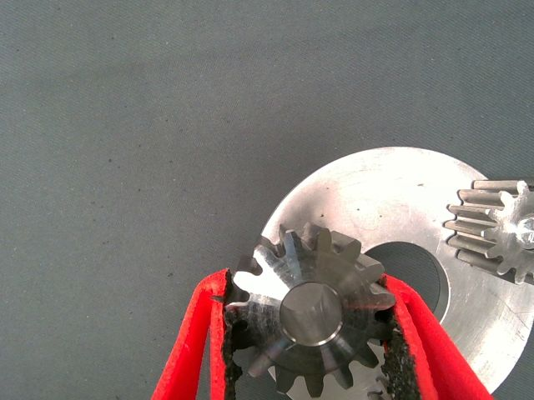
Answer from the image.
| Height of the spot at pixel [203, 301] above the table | 7.5 cm |
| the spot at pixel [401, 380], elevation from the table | 8.9 cm |
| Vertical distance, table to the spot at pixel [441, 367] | 9.1 cm |
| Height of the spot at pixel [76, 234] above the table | 0.0 cm |
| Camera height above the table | 15.5 cm |
